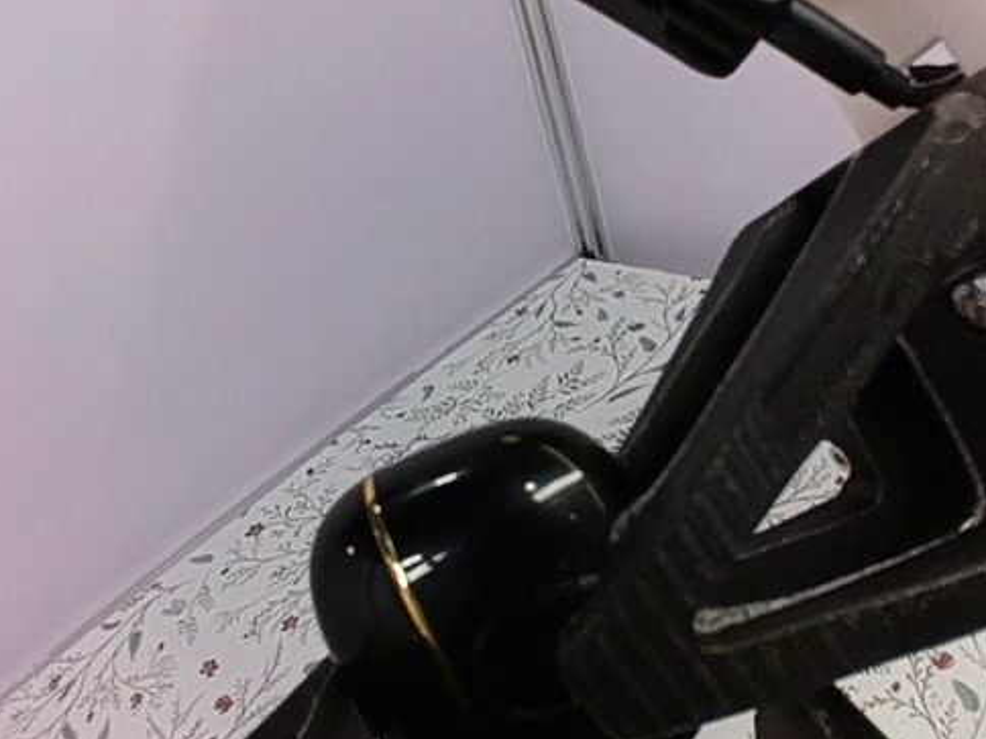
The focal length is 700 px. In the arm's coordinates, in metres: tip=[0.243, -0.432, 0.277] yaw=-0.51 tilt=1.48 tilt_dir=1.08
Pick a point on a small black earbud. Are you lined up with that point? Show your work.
Small black earbud: pixel (455, 562)
Where the gripper would land, going straight down: (566, 682)
Offset right in the picture: about -0.006 m
Offset up in the picture: about -0.003 m
Picture right, in the arm's axes = (cos(yaw), sin(yaw)) = (cos(-0.51), sin(-0.51)) = (0.873, -0.488)
Picture up, in the arm's axes = (-sin(yaw), cos(yaw)) = (0.488, 0.873)
Move = offset right * picture right + offset up * picture up = -0.006 * (0.873, -0.488) + (-0.003) * (0.488, 0.873) = (-0.007, 0.000) m
New position = tip + move = (0.243, -0.432) + (-0.007, 0.000) = (0.236, -0.432) m
Distance to move = sqrt((-0.007)^2 + 0.000^2) = 0.007 m
Lined up (within 0.02 m)? 0.007 < 0.02, so yes
